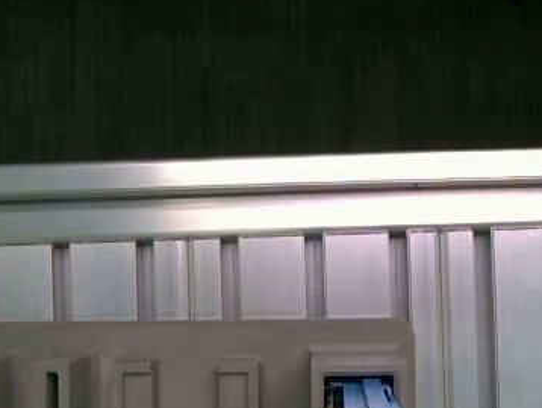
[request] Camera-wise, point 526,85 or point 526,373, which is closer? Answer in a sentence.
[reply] It looks like point 526,373 is nearer.
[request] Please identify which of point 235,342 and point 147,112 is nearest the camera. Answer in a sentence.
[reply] Point 235,342 is closer.
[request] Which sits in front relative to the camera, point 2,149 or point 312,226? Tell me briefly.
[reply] Looks like point 312,226.
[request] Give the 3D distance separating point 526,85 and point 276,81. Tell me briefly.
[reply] Just about 18.4 in.
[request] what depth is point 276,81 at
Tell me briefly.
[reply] Close to 44.5 in.
